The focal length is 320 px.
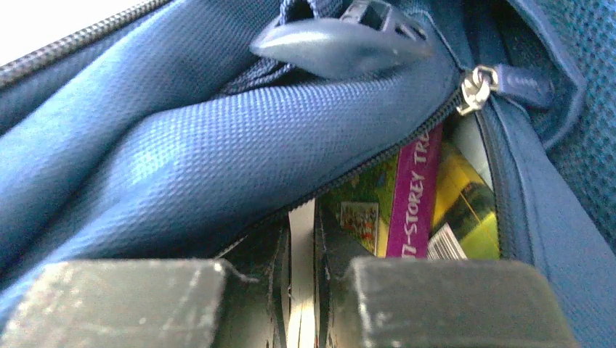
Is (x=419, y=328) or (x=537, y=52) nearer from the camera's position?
(x=419, y=328)

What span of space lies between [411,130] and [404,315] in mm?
90

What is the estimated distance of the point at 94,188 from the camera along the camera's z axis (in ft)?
0.28

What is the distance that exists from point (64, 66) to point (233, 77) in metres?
0.06

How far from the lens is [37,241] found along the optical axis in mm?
85

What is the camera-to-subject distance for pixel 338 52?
0.10 m

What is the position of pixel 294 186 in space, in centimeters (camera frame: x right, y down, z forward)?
(-0.5, 0.3, 9.4)

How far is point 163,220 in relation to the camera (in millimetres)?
77

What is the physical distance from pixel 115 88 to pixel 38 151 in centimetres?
2.6

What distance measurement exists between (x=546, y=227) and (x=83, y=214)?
146mm

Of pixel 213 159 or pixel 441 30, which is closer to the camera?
pixel 213 159

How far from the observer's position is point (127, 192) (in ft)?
0.27

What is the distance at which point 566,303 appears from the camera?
0.10m

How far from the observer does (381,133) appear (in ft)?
0.34

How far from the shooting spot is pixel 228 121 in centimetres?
8.5

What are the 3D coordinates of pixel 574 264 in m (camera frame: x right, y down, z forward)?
(0.089, 0.030, 0.104)

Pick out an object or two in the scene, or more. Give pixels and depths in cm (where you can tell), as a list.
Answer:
- main zip (476, 90): 12.4 cm
- book (302, 304)
- large navy blue fabric backpack (181, 152): 8.1 cm

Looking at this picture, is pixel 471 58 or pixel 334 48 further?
pixel 471 58
